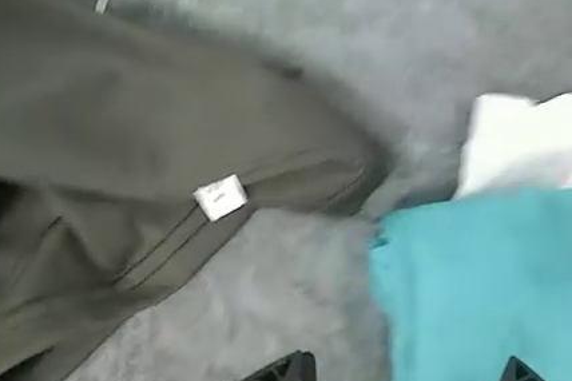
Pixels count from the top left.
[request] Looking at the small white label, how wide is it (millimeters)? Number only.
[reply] 18
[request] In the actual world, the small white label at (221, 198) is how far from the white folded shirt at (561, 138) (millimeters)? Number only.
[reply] 141
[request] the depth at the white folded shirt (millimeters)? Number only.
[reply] 250
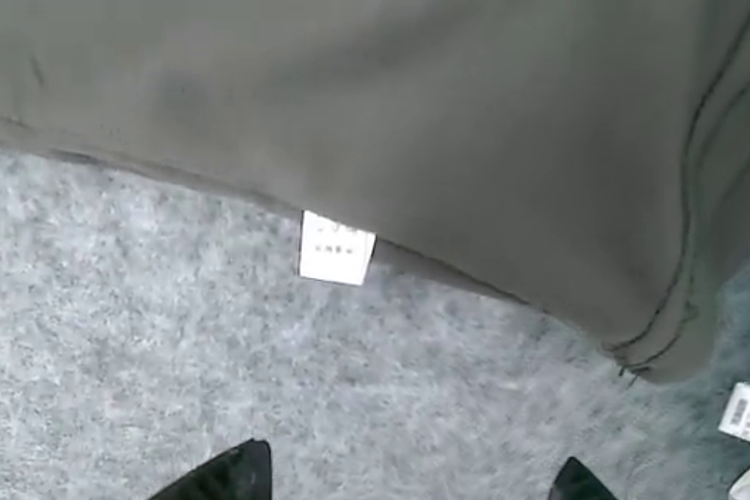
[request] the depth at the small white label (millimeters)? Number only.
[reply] 149
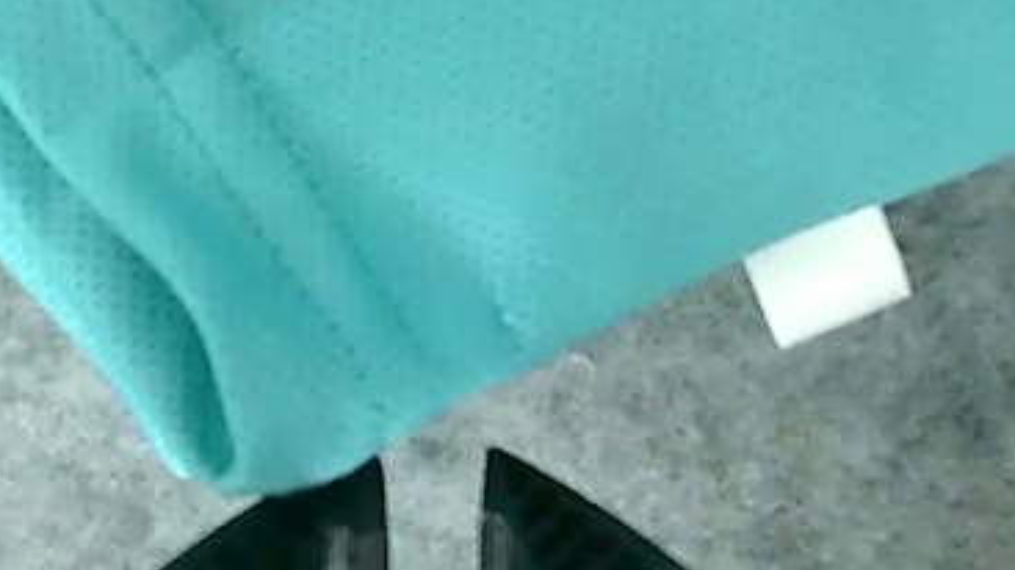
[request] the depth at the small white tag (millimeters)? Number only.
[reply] 127
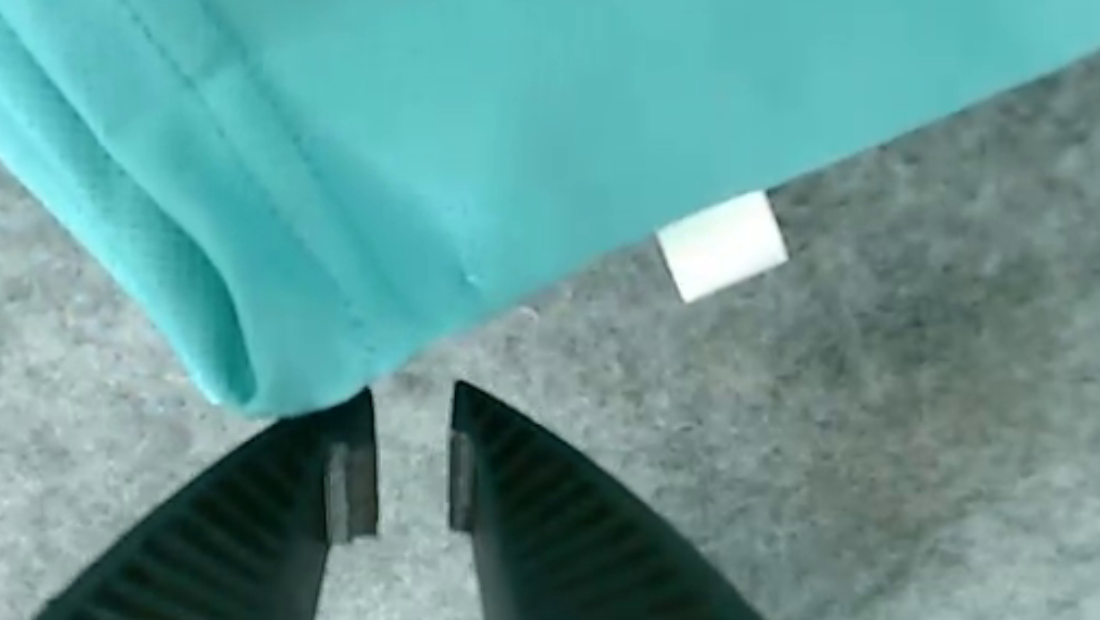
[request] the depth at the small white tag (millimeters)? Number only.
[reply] 128
